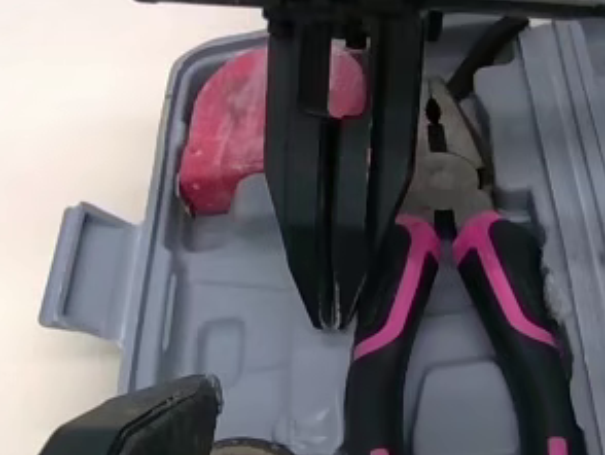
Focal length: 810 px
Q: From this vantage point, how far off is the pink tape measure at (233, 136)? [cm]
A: 26
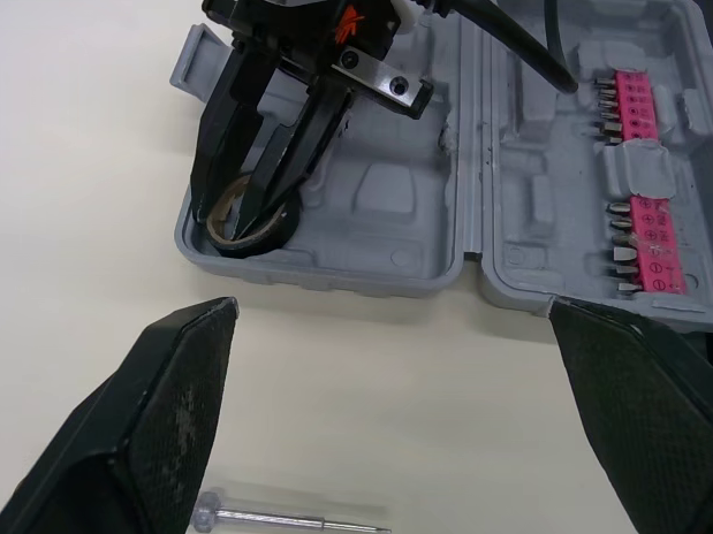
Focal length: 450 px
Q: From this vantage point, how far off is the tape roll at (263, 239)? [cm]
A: 19
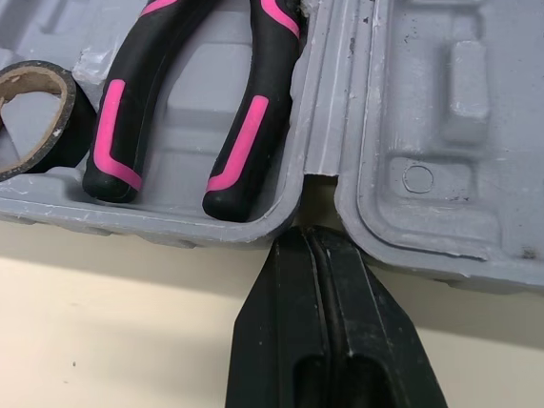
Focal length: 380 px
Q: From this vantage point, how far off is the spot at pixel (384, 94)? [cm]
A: 9
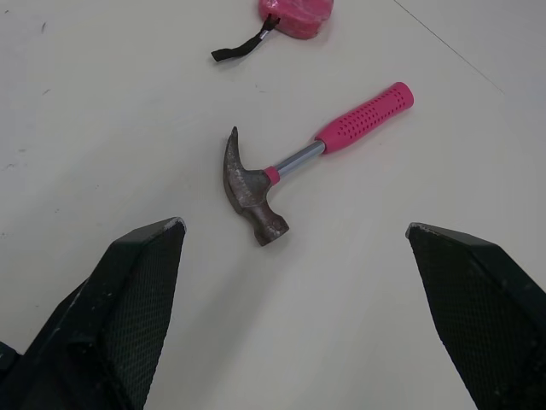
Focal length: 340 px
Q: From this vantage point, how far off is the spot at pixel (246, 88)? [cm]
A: 23
